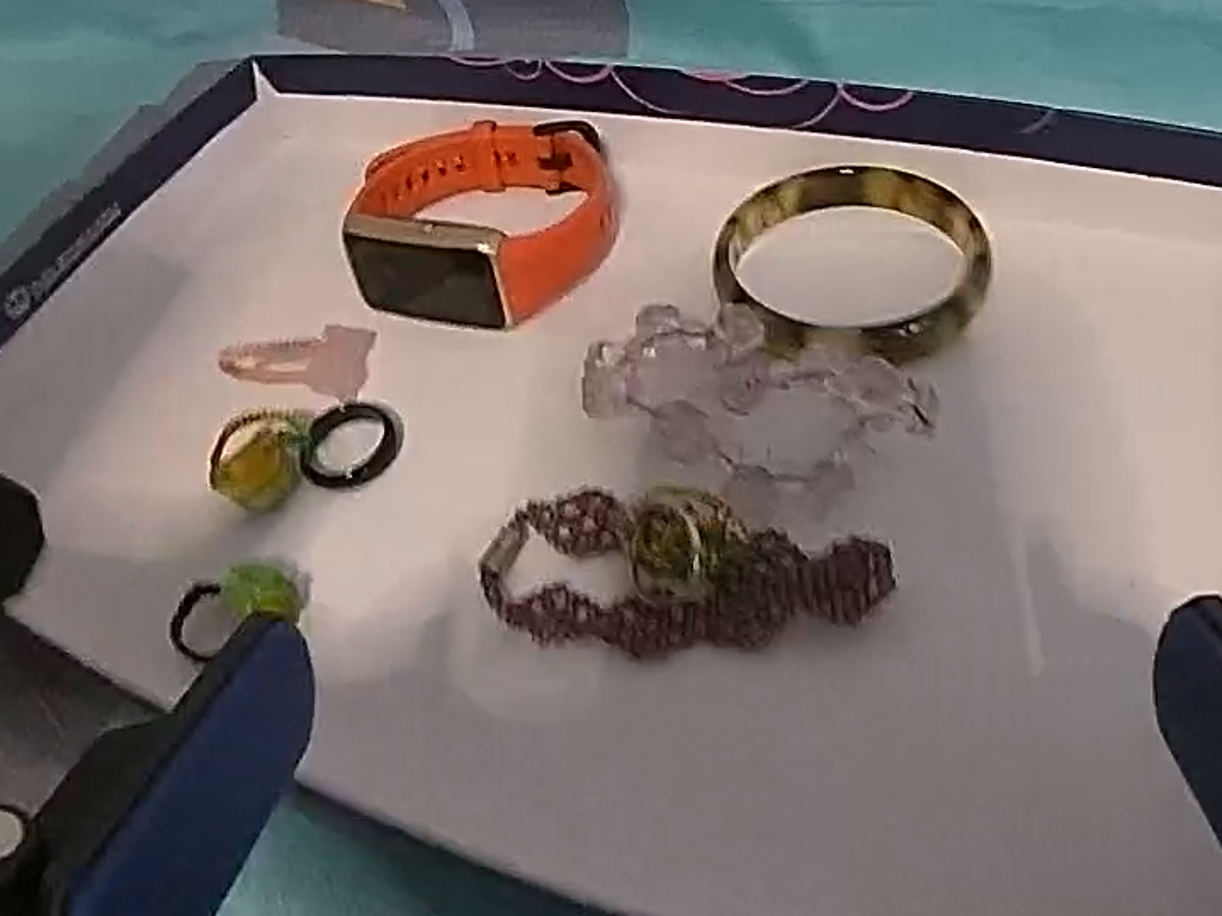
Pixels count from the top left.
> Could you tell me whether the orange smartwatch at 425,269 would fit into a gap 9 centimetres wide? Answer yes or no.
Yes.
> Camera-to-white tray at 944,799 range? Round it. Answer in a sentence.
I'd estimate 14 centimetres.
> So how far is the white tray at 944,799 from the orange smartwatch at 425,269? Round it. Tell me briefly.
About 15 centimetres, straight-line.
